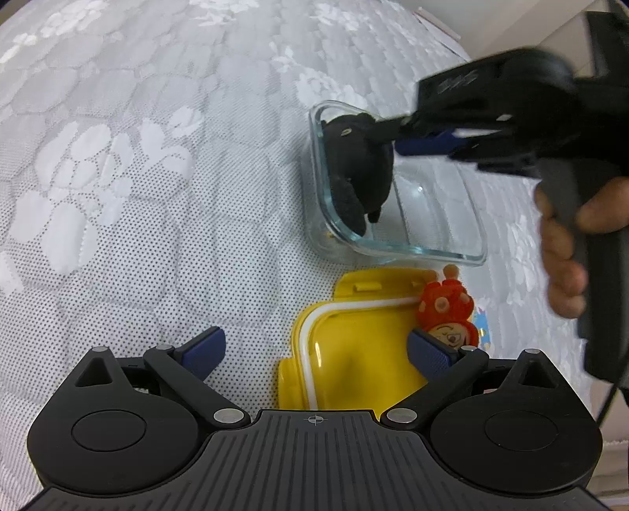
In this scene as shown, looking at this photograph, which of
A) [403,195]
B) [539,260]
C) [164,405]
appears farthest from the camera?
[539,260]

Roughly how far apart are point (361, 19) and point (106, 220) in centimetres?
68.7

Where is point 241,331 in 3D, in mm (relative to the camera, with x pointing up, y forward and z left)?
(-47, 183, 48)

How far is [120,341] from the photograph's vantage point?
0.463 feet

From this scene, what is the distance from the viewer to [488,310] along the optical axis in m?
0.317

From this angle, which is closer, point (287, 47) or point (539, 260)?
point (287, 47)

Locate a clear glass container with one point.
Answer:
[464,251]

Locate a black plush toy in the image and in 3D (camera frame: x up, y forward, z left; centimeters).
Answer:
[360,173], at (6.1, 20.2, -3.2)

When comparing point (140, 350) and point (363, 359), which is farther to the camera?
point (363, 359)

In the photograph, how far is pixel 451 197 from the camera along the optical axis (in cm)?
36.0

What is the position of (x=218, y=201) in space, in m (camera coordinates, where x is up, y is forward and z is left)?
(0.042, 0.207, 0.071)

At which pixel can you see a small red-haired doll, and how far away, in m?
(448, 314), 0.215 m

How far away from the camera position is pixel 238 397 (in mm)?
165

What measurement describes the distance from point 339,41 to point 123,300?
1.622 feet

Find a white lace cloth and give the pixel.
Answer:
[157, 196]

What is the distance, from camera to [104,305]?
14.4 centimetres

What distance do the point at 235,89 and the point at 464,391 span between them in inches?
11.90

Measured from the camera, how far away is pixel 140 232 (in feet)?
0.554

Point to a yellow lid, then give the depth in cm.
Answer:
(354, 346), 21.4 cm

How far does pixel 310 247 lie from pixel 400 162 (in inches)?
7.11

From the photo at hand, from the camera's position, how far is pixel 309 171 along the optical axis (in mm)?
257

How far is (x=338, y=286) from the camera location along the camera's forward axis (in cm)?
21.9
